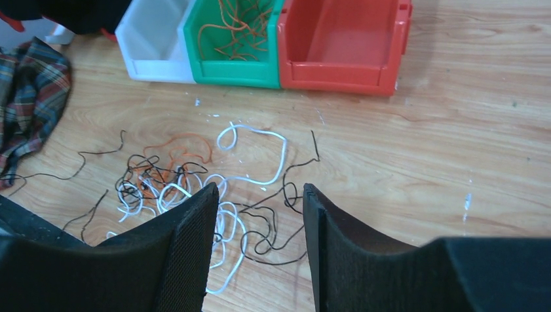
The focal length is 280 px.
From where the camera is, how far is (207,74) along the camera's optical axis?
13.79 inches

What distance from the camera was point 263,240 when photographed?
287 millimetres

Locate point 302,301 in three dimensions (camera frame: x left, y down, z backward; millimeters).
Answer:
(-25, 133, -257)

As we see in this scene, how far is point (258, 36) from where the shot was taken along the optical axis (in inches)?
15.31

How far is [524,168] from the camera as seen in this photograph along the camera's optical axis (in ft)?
0.785

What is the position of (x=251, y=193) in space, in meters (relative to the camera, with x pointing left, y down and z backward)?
(0.026, 0.041, -0.313)

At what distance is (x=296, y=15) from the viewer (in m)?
0.300

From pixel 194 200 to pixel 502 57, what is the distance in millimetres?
328

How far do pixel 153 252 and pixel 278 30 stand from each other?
10.58 inches

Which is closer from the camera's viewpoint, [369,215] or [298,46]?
[369,215]

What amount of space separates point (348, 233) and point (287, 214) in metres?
0.213

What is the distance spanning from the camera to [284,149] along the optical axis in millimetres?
318

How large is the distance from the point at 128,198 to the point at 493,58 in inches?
17.64

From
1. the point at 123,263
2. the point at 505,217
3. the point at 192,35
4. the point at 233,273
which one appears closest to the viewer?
the point at 123,263

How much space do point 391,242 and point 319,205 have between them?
0.037 meters

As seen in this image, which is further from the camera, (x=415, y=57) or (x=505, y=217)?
(x=415, y=57)

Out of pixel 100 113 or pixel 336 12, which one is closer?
pixel 336 12

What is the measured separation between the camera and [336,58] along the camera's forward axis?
0.339 metres

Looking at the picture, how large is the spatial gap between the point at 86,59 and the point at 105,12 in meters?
0.094

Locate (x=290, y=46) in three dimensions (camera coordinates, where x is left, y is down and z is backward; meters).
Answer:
(-0.016, -0.117, -0.299)

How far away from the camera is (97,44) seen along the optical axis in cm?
52.9

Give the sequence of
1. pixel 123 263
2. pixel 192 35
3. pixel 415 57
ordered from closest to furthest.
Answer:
pixel 123 263 < pixel 415 57 < pixel 192 35
